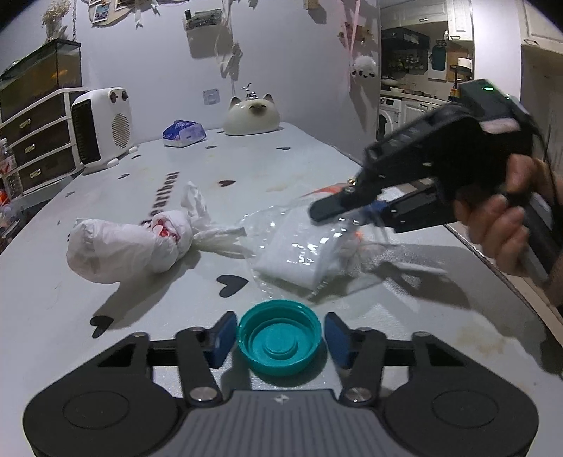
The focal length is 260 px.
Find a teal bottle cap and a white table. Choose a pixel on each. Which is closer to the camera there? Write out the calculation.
Teal bottle cap: pixel (280, 343), depth ≈ 14.0 cm
White table: pixel (106, 316), depth ≈ 18.0 cm
Comparison: 14.0 < 18.0
Closer to the camera: teal bottle cap
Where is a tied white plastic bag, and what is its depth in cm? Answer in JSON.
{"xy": [120, 246], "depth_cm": 16.6}
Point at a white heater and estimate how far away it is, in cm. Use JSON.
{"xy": [102, 127], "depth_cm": 52.1}
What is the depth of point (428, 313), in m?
0.175
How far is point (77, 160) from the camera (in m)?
0.595
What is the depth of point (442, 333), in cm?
15.9
